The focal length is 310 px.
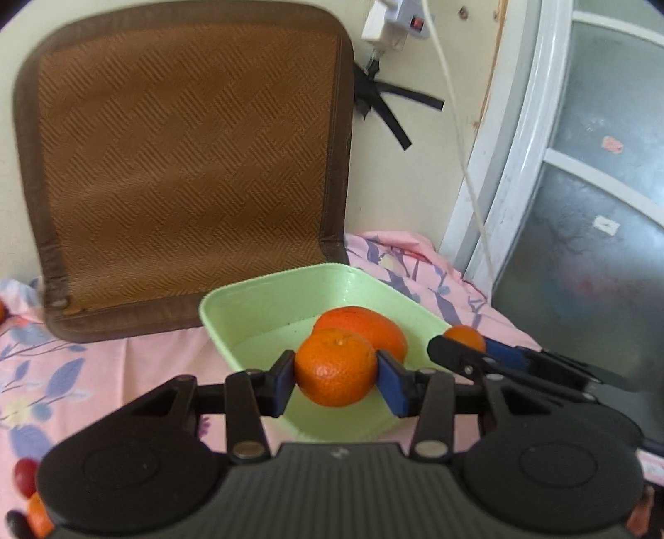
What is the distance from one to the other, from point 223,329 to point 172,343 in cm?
5.6

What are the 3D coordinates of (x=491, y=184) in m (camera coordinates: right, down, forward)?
(0.263, -0.173, 0.470)

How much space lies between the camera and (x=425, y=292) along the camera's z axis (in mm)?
381

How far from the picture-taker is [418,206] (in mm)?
482

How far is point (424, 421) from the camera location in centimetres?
7.1

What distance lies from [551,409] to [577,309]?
0.42 meters

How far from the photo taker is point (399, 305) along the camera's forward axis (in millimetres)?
289

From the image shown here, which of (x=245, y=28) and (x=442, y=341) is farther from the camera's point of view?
(x=245, y=28)

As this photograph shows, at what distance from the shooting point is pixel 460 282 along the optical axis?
19.07 inches

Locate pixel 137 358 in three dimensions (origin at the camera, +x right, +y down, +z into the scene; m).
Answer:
(-0.172, 0.063, 0.215)

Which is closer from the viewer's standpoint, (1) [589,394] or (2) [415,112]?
(1) [589,394]

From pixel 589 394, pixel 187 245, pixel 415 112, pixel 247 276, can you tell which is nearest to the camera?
pixel 589 394

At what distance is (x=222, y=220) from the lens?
316mm

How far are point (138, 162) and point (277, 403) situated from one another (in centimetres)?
27.4

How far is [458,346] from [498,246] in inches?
14.36

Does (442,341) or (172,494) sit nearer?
(172,494)

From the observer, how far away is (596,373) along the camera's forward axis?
0.15m

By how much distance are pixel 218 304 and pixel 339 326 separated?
0.328ft

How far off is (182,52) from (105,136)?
4.24 inches

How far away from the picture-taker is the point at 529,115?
377mm

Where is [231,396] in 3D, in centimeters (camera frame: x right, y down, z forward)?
(-3.2, 3.3, 8.4)

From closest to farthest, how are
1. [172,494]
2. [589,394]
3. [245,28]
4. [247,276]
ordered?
[172,494], [589,394], [245,28], [247,276]

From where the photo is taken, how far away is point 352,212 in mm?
426
